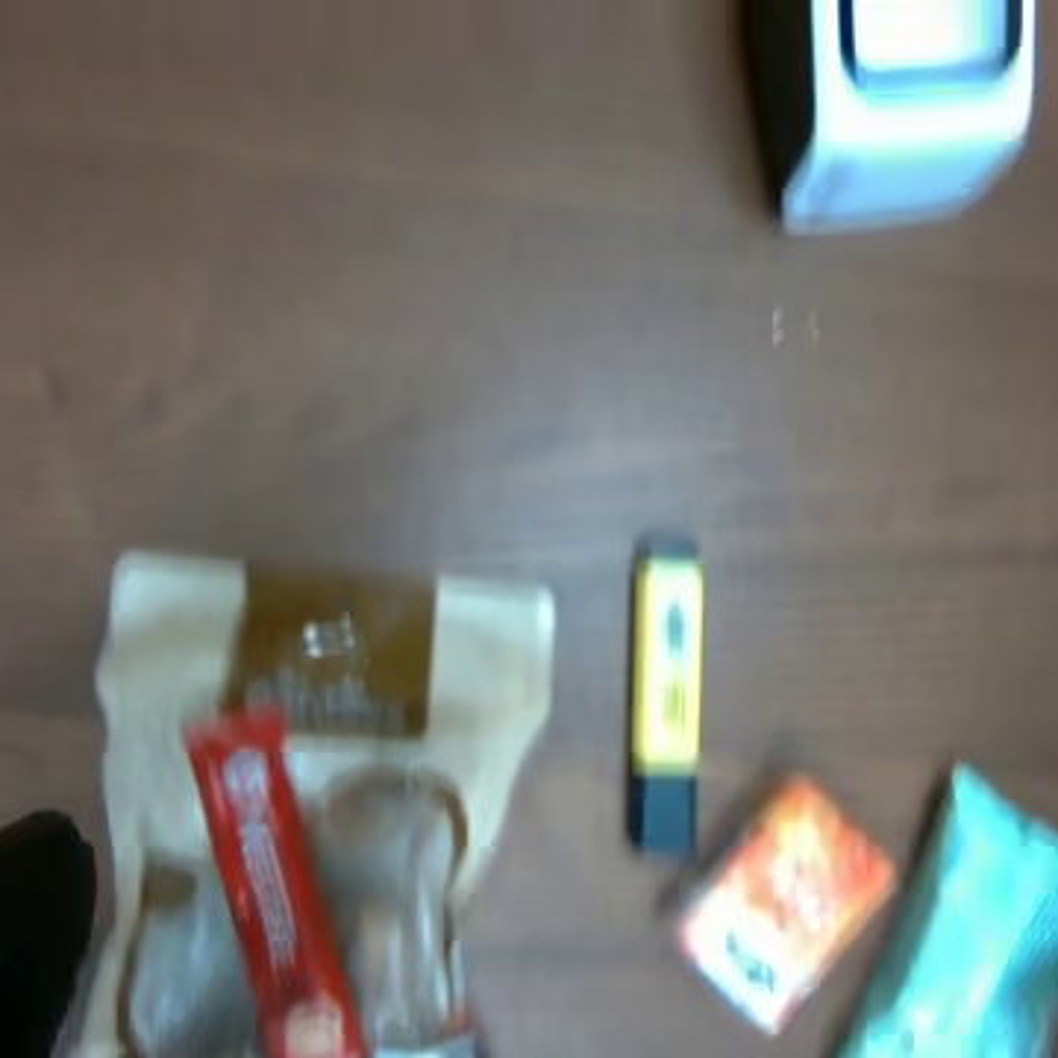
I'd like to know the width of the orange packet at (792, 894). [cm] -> 7.6
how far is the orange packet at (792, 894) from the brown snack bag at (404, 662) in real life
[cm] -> 16.5
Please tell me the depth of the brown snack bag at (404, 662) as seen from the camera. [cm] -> 34.2
